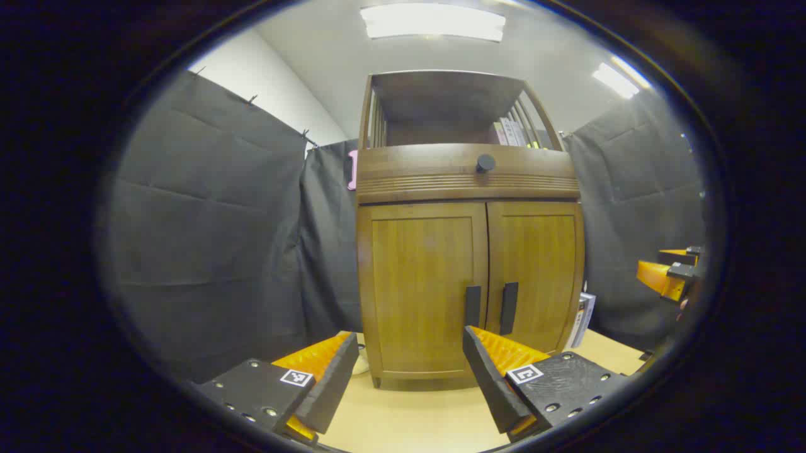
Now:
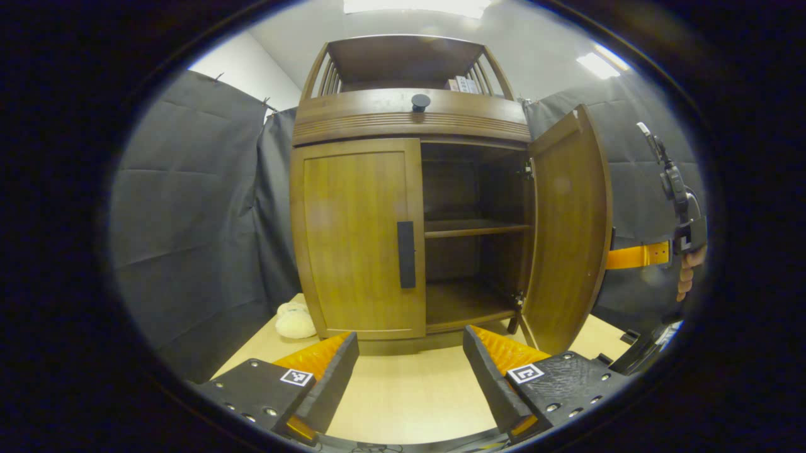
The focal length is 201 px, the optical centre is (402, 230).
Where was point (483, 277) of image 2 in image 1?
hidden
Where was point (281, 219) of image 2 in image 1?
[326, 254]
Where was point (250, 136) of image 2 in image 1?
[292, 171]
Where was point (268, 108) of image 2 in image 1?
[308, 141]
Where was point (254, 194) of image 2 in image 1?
[298, 232]
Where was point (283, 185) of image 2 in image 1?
[328, 223]
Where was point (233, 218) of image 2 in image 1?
[280, 250]
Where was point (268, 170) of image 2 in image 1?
[313, 207]
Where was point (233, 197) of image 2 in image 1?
[280, 230]
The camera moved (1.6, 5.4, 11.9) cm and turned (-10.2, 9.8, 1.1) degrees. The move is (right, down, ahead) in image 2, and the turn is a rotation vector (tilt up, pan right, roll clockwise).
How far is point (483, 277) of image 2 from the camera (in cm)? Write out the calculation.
Same point in image 1: hidden, so can't triangulate
Depth by eye ≈ 79.6 cm
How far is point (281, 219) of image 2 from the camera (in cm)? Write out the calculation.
Same point in image 1: (326, 254)
Lens distortion: too large to triangulate
Depth by eye ≈ 110.3 cm
